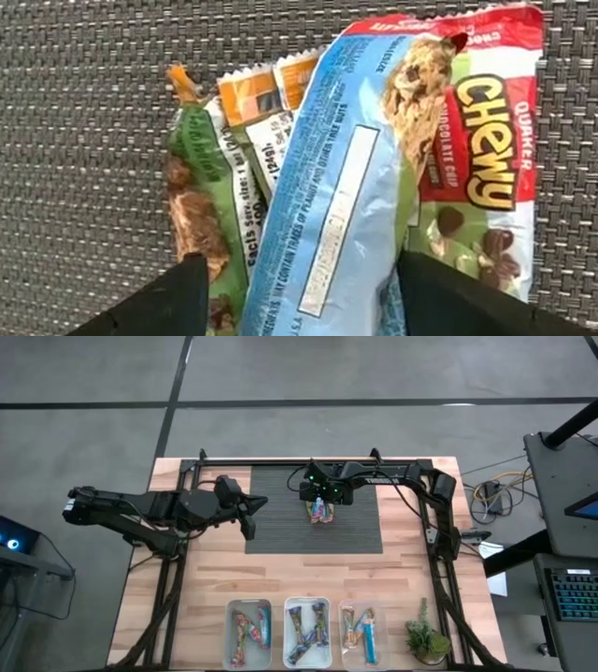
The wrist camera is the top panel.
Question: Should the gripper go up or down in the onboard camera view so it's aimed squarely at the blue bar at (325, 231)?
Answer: up

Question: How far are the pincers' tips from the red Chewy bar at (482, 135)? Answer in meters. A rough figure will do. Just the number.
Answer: 0.05

